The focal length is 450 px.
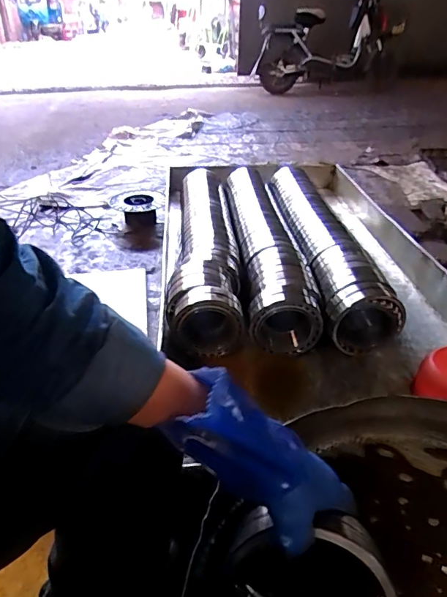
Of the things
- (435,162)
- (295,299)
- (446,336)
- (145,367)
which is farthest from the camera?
(435,162)

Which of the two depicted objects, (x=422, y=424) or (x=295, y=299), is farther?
(x=295, y=299)

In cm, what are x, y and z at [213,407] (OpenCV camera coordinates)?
(-0.8, 8.0, 32.4)

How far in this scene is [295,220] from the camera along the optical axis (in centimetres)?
123.8

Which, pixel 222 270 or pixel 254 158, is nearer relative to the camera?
pixel 222 270

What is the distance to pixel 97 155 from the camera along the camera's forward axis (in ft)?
7.741

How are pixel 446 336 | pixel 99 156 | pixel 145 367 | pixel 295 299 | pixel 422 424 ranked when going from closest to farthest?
pixel 145 367 < pixel 422 424 < pixel 295 299 < pixel 446 336 < pixel 99 156

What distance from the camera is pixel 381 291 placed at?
2.934 feet

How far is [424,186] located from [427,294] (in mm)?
937

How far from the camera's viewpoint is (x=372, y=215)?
137.0cm

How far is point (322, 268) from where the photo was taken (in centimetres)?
101.9

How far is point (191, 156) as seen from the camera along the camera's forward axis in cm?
234.6

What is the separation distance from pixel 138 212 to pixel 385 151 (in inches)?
51.16

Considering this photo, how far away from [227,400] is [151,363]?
0.232 ft

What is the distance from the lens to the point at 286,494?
0.367 m

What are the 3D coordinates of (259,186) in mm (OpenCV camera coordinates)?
(108, -345, 1417)

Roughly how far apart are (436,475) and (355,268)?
0.512 m

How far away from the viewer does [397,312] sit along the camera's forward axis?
0.893 m

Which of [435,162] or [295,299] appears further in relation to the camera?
[435,162]

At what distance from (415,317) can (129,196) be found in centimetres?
114.3

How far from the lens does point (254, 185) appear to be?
1412 mm

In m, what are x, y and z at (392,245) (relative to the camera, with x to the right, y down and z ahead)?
(0.457, -0.143, 1.261)

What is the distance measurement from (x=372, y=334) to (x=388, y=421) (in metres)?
0.426
